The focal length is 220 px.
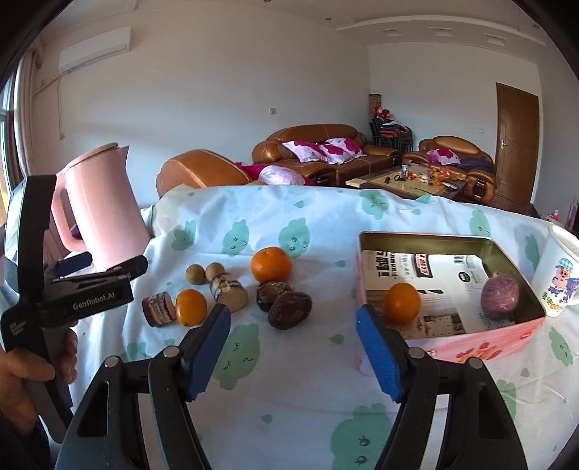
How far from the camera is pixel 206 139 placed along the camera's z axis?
6.930 feet

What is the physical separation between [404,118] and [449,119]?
922 mm

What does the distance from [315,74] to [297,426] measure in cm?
376.6

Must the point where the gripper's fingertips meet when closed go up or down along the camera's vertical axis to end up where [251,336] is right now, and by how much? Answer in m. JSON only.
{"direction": "down", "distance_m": 0.045}

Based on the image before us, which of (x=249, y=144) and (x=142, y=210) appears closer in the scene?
(x=142, y=210)

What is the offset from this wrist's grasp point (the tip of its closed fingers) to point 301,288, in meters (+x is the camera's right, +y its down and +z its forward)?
(0.009, 0.007, 0.117)

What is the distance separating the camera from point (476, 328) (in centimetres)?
15.6

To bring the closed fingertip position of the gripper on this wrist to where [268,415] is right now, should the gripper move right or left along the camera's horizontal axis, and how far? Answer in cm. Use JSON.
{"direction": "left", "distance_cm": 1.9}

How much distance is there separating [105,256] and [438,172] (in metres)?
2.294

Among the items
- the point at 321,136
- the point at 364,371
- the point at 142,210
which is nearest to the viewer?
the point at 364,371

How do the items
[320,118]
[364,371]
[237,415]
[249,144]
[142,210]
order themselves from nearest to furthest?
[237,415] < [364,371] < [142,210] < [249,144] < [320,118]

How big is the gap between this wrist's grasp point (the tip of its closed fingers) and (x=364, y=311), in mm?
44

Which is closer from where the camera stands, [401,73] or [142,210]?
[142,210]

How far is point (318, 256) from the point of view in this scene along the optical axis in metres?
0.291

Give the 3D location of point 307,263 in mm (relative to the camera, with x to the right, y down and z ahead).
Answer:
(20, 18, 281)

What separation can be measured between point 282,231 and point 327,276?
98 millimetres

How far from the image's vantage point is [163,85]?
151.4cm

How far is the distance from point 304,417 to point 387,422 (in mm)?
60

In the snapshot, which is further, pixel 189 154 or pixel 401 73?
pixel 401 73

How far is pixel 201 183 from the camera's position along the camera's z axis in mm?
1097

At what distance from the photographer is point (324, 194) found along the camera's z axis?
32.0 centimetres

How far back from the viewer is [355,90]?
3224mm

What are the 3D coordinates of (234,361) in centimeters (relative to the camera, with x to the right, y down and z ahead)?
(-5.0, 9.7, 17.0)

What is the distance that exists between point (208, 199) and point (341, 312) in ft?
0.956

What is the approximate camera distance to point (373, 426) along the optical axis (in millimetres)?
111

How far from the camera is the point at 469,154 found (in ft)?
8.102

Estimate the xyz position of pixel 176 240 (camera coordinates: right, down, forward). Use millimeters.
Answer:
(-190, -13, 330)
